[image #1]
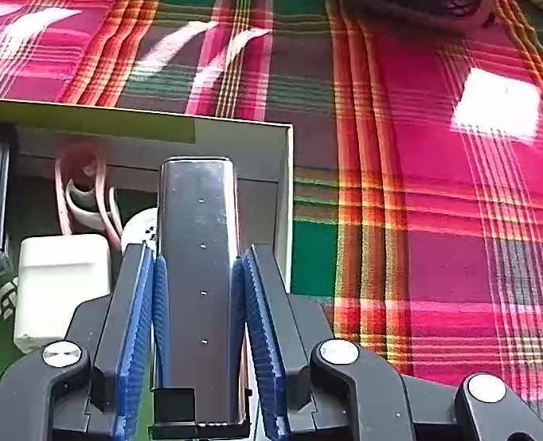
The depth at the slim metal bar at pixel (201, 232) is 127 mm.
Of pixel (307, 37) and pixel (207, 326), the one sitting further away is pixel (307, 37).
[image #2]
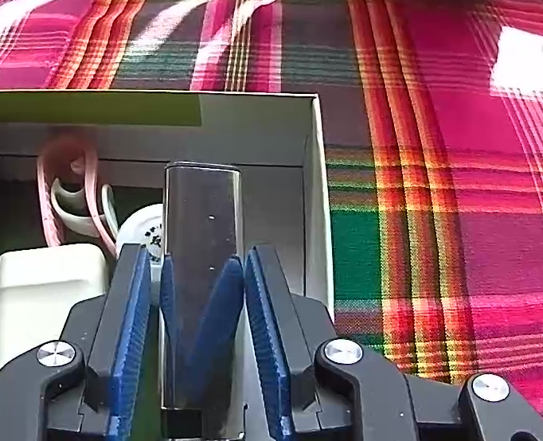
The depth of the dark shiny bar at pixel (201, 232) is 127 mm.
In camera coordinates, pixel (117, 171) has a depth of 169 mm.
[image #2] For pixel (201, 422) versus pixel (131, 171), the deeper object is pixel (131, 171).
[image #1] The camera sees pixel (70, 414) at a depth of 72 mm.
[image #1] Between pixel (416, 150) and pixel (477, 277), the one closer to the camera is pixel (477, 277).
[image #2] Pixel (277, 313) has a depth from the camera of 96 mm.
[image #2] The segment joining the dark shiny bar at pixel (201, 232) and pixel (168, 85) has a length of 103 mm.
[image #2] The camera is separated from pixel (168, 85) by 204 mm.
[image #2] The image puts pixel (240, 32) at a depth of 226 mm.
